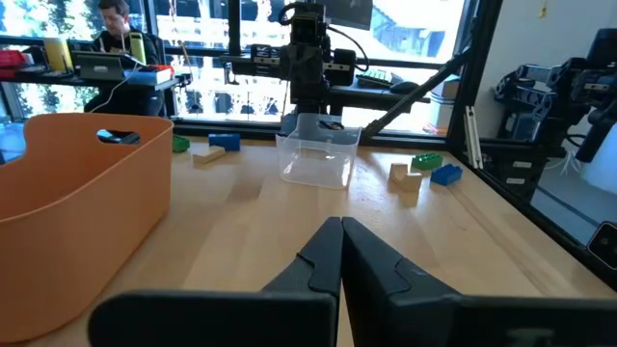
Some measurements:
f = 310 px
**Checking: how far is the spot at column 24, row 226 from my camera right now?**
209 millimetres

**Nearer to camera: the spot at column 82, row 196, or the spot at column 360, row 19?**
the spot at column 82, row 196

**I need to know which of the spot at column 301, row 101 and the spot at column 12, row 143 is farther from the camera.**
the spot at column 12, row 143

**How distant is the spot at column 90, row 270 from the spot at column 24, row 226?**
86 millimetres

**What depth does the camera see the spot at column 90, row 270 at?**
278 millimetres

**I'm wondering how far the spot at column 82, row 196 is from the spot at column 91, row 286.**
101 millimetres

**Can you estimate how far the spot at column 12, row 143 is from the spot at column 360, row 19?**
3455 millimetres

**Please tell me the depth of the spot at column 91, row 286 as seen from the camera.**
283 millimetres

